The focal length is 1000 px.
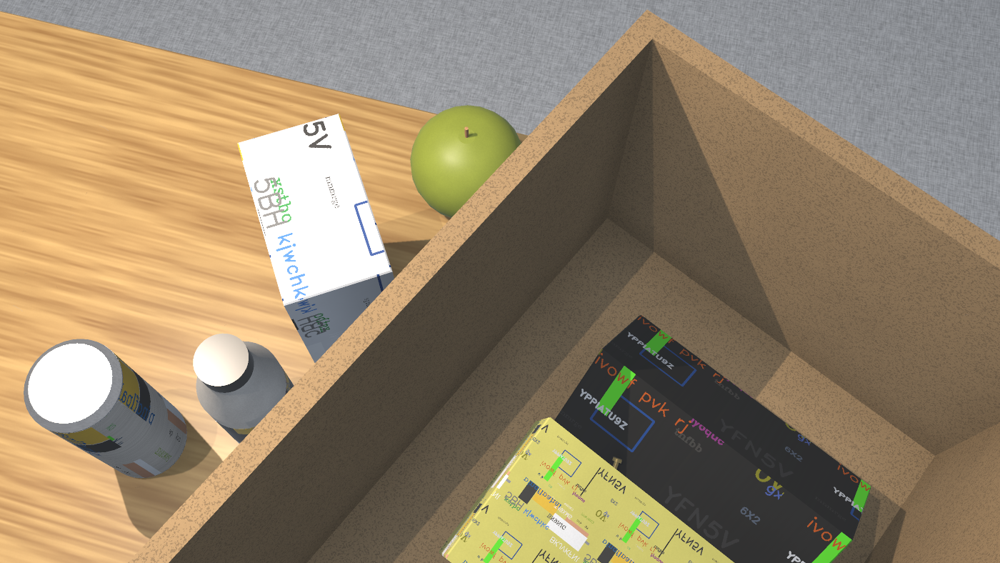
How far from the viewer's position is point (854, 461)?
0.660 meters

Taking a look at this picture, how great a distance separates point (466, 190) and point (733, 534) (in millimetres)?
276

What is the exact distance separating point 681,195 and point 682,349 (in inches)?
3.82

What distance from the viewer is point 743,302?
2.235 ft

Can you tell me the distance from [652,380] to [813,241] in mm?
121

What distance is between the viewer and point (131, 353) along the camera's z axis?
2.253 ft

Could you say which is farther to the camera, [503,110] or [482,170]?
[503,110]

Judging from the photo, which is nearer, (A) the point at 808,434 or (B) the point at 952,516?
(B) the point at 952,516

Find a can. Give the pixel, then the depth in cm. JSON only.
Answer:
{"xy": [104, 409], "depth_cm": 53.7}

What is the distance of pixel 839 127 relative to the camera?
1579mm

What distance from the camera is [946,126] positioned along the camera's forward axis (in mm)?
1581

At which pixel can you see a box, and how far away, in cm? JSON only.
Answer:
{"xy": [316, 227], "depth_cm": 52.8}

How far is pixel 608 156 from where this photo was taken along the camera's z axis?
0.608 metres

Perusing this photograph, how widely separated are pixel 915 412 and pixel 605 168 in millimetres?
253

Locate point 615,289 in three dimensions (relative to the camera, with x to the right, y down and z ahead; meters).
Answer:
(0.082, 0.006, 0.705)

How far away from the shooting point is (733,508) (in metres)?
0.578

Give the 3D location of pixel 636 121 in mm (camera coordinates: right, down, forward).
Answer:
(82, -96, 597)

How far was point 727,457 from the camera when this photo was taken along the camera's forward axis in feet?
1.871

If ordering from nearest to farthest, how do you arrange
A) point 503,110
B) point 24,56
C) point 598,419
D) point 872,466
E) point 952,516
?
1. point 952,516
2. point 598,419
3. point 872,466
4. point 24,56
5. point 503,110
